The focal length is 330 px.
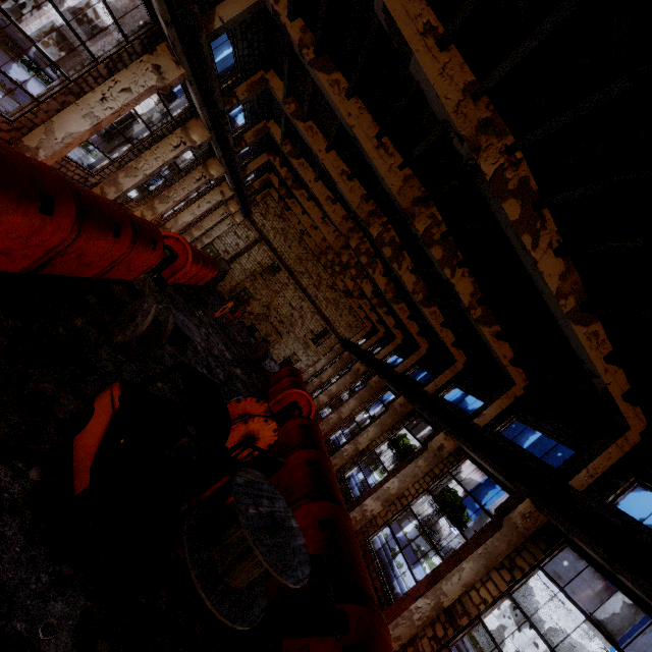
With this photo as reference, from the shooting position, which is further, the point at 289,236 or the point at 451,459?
the point at 289,236

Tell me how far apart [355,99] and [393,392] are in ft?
52.1

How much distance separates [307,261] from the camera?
34.3m

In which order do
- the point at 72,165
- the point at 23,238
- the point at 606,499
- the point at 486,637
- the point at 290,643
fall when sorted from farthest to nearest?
the point at 486,637 > the point at 72,165 > the point at 606,499 > the point at 23,238 > the point at 290,643

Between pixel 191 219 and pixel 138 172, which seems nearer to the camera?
pixel 138 172

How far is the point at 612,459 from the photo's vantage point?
9.40 metres

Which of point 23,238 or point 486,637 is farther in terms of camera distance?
point 486,637

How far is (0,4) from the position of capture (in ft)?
20.7

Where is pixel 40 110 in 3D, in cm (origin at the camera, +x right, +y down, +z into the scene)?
(-848, -639, 967)

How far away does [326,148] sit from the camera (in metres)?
15.6

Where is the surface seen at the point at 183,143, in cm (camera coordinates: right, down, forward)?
(-647, -833, 1484)

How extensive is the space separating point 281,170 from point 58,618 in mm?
25237

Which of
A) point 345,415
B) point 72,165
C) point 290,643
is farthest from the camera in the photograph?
point 345,415

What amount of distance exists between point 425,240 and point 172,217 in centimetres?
1870

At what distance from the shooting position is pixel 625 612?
7181 cm

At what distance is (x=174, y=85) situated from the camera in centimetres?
1080

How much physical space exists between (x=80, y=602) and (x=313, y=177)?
20646mm

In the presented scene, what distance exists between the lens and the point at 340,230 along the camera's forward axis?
20.9 meters

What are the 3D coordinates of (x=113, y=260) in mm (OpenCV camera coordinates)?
(-6714, -2077, 10305)

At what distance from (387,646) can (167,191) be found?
21.6m

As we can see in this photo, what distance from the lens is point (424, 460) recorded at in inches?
531

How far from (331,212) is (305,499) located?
16.7 metres

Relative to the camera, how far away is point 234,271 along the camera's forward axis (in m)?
33.2
